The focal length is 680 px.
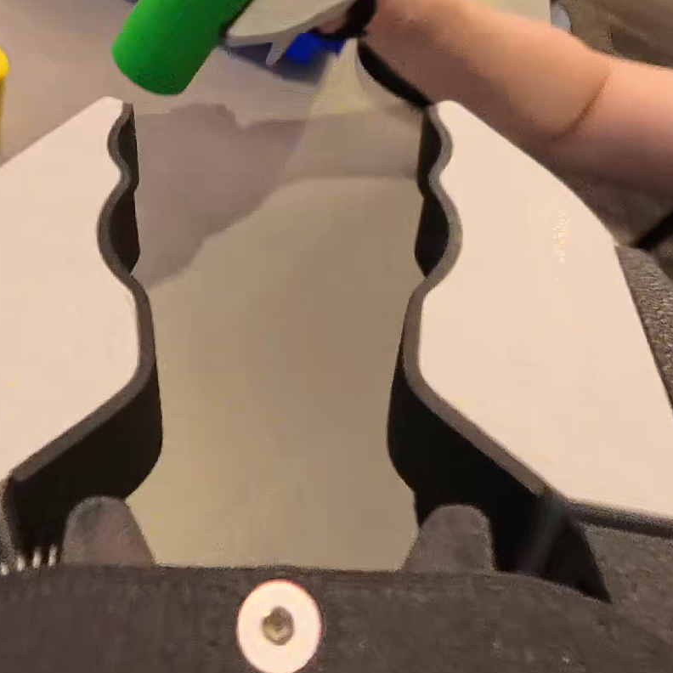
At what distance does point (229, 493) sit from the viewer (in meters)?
0.365

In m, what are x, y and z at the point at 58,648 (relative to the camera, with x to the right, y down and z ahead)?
(-0.020, 0.020, 0.054)

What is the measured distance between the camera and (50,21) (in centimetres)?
42.2

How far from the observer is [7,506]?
0.066 metres

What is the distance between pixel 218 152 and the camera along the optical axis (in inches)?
17.34

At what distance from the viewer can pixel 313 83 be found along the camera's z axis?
1.664 feet

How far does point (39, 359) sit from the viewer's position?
75 millimetres

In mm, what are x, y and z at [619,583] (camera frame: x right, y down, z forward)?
(23, 18, 66)

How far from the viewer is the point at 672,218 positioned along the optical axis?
1010 millimetres

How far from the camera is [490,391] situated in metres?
0.077

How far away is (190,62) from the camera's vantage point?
21.6cm

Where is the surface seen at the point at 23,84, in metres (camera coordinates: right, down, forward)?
(-0.200, -0.160, 0.396)
